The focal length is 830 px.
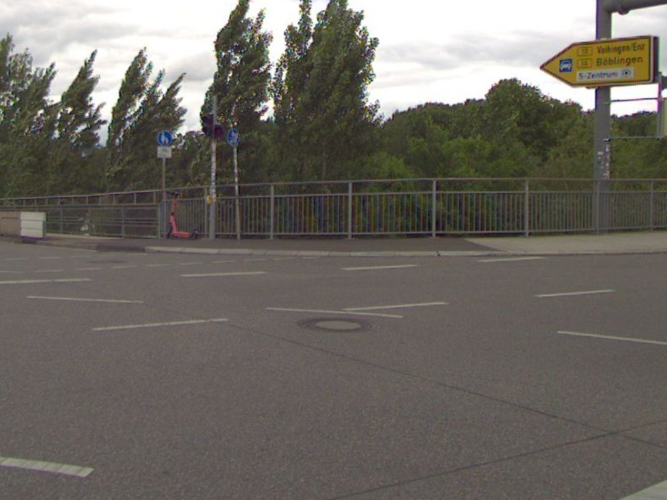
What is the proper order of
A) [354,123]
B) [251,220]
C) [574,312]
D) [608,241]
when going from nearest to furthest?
1. [574,312]
2. [608,241]
3. [354,123]
4. [251,220]

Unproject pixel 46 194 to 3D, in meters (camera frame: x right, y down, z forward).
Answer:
(-12.21, -2.17, 34.04)

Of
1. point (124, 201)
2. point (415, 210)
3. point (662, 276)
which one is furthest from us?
point (415, 210)

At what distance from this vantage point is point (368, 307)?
9.59 metres

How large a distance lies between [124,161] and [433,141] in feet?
36.8

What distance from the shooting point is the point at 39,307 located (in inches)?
349

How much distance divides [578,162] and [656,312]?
62.0 ft

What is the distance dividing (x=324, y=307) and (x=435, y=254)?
6805 mm

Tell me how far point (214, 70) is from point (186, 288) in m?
15.1

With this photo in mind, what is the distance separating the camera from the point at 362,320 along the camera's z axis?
878cm

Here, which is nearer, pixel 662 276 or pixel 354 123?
pixel 662 276

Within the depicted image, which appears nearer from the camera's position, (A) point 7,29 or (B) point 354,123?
(B) point 354,123

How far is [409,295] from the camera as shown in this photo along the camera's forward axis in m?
10.6

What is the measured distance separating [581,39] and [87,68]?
20.8 meters

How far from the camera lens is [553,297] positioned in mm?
10955

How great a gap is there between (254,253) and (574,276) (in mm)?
5997

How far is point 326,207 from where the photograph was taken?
70.8ft

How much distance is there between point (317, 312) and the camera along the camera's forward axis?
919 cm

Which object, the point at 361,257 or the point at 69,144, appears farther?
the point at 69,144

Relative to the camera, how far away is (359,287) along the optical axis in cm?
1136

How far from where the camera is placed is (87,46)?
3386 cm

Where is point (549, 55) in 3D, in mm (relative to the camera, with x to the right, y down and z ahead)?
(5556, -4971, 22865)

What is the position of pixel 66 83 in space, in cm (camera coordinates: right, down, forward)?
(-1131, -676, 3363)
